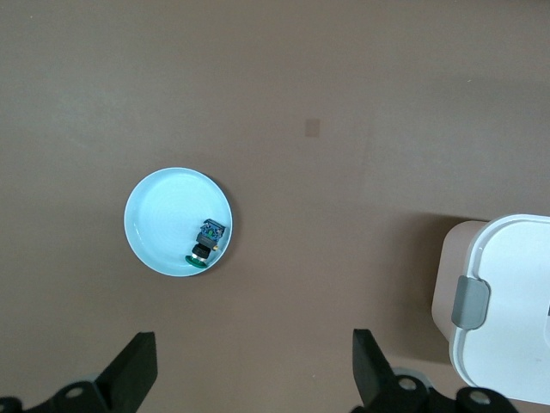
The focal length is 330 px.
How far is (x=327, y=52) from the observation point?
54.1 centimetres

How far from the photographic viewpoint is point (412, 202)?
1.819 feet

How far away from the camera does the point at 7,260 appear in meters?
0.59

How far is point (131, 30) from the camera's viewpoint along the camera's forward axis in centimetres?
55.2

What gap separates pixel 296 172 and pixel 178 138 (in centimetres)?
20.8

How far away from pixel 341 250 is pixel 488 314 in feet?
0.75

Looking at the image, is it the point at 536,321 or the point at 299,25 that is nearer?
the point at 536,321

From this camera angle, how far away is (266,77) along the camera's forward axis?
548 mm

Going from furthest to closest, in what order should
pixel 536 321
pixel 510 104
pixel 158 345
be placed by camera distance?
pixel 158 345 → pixel 510 104 → pixel 536 321

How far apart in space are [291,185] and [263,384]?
35.7 cm

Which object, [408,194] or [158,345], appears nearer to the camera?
[408,194]

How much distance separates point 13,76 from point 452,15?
73.8 centimetres

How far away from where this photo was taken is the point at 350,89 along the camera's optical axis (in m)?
0.54

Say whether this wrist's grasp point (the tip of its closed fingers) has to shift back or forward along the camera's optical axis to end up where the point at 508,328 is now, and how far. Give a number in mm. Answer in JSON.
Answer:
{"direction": "forward", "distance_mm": 245}

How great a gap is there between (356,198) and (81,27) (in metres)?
0.54

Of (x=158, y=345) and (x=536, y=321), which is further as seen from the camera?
(x=158, y=345)

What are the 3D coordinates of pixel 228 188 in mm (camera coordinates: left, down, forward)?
(84, -36, 567)

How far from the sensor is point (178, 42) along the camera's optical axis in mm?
550

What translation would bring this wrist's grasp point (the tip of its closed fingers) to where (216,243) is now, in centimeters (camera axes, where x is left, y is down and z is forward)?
(9.0, -0.7, 38.5)

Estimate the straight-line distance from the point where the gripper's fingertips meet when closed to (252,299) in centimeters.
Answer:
42.8

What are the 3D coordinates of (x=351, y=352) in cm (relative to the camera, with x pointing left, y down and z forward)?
(-12.8, 24.8, 58.0)

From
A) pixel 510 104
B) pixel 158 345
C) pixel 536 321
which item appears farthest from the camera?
pixel 158 345

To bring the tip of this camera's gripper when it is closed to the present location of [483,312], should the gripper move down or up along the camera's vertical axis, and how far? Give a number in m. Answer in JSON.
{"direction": "down", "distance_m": 0.065}

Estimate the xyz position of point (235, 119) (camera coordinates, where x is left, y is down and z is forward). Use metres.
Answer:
(0.071, -0.152, 0.556)

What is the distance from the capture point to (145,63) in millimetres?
555

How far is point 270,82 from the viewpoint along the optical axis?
54.9 centimetres

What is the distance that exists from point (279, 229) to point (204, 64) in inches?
11.88
